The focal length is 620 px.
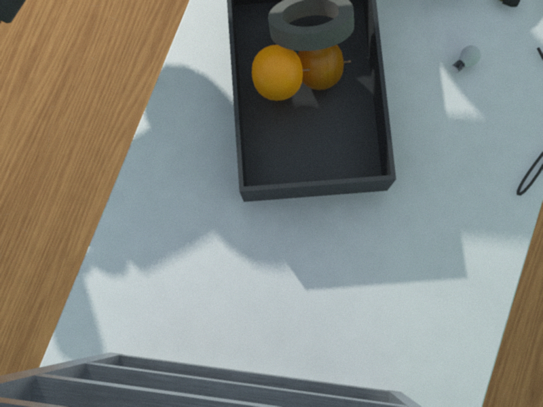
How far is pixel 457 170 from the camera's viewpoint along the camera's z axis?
33.90 inches

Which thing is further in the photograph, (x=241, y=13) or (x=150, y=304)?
(x=241, y=13)

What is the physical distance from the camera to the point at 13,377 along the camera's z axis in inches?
20.42

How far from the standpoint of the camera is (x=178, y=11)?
6.103 feet

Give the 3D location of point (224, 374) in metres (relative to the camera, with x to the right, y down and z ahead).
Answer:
(-0.061, 0.223, 0.806)

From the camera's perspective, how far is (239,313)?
836mm

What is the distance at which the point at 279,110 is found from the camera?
2.892 ft

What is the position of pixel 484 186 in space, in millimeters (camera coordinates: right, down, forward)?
(294, -23, 856)

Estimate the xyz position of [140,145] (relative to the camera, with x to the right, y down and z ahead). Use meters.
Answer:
(-0.186, -0.083, 0.882)

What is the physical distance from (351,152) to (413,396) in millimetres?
338

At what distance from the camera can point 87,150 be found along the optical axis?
70.59 inches

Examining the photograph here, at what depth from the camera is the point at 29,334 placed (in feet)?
5.599

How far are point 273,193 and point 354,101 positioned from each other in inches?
7.33

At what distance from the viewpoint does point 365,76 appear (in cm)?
88.6

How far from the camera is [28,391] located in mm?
538

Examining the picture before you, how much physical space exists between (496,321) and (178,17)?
4.537ft

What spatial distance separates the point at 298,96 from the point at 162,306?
0.350 meters

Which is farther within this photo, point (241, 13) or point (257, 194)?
point (241, 13)

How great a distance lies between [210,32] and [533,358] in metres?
1.272

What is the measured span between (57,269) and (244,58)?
1.083 meters
